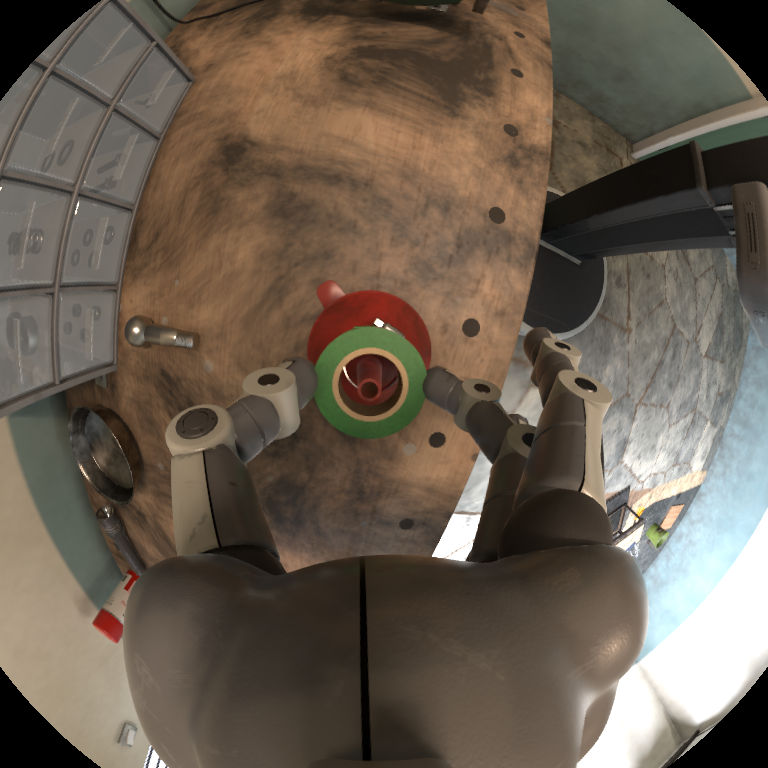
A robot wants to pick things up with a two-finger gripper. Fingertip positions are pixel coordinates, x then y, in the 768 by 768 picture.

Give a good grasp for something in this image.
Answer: [[163, 355], [170, 314]]

